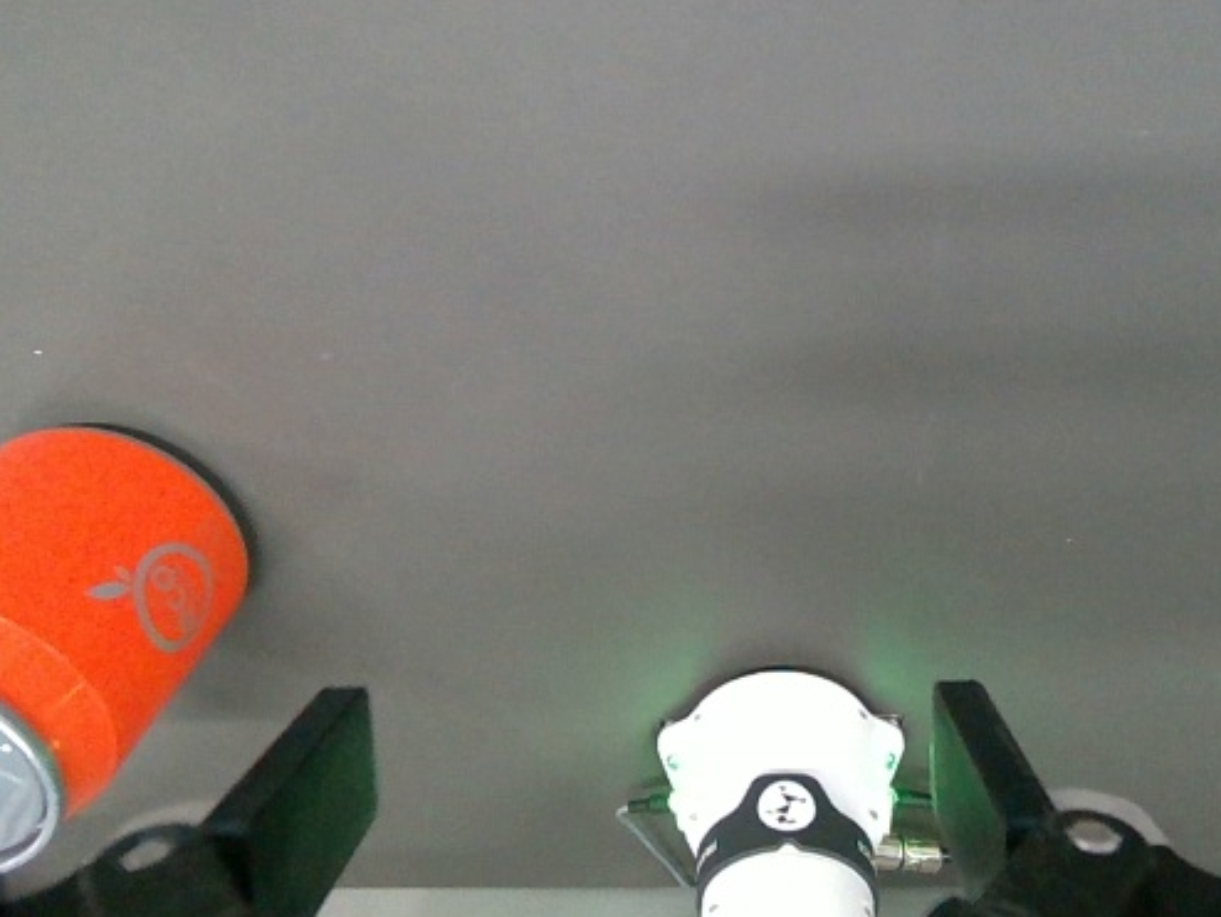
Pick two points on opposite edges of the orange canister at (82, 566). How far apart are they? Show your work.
True size: about 22.9 cm
Opposite edges: (82, 426), (82, 804)
Size in pixels = 804 - 426 = 378 px
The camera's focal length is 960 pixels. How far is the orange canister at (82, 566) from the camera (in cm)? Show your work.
Distance = focal length * true size / size in pixels = 960 * 22.9 / 378 = 58.2 cm
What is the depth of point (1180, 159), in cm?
53.6
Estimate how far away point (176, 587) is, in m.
0.584
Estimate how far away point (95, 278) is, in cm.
58.0
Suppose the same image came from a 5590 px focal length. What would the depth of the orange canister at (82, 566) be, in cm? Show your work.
Distance = focal length * true size / size in pixels = 5590 * 22.9 / 378 = 338.7 cm
